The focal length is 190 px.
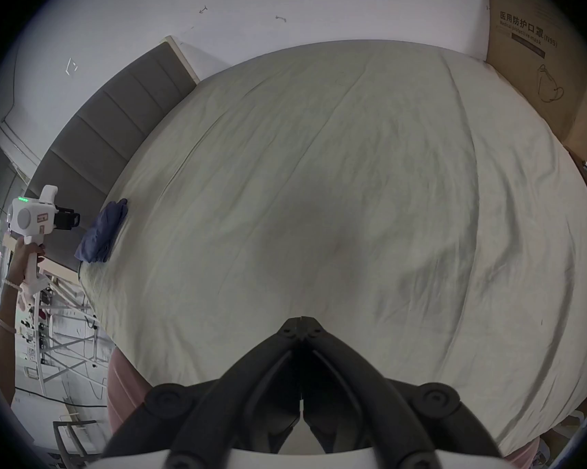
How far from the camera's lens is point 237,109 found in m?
0.378

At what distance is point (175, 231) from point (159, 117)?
0.817 metres

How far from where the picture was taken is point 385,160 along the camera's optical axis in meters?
0.205

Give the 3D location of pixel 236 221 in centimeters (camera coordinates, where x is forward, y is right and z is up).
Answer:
(22.9, -6.9, 1.5)

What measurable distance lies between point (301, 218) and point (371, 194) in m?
0.079

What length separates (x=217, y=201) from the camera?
0.840ft

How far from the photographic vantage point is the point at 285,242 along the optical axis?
0.647 feet

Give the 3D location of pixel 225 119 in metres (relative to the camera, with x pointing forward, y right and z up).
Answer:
(0.374, -0.155, 0.259)

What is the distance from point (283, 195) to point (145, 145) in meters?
0.716

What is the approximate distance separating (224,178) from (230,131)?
13.5 cm

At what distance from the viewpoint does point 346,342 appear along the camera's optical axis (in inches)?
5.59

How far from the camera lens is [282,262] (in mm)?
189

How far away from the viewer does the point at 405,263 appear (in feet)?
0.504

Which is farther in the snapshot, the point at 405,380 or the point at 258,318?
the point at 258,318

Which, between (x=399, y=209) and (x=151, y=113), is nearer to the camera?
(x=399, y=209)

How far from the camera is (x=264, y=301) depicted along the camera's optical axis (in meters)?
0.177

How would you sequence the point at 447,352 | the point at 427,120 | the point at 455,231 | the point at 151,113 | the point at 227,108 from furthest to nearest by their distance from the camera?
the point at 151,113 → the point at 227,108 → the point at 427,120 → the point at 455,231 → the point at 447,352

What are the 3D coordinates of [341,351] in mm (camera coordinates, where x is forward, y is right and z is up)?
(70, 20, -49)

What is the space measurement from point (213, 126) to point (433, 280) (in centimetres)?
48.0

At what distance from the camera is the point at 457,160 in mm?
175

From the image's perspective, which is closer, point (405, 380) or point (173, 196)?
point (405, 380)

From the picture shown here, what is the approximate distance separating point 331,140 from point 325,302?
0.675 ft

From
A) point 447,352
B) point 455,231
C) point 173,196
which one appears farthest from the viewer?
point 173,196
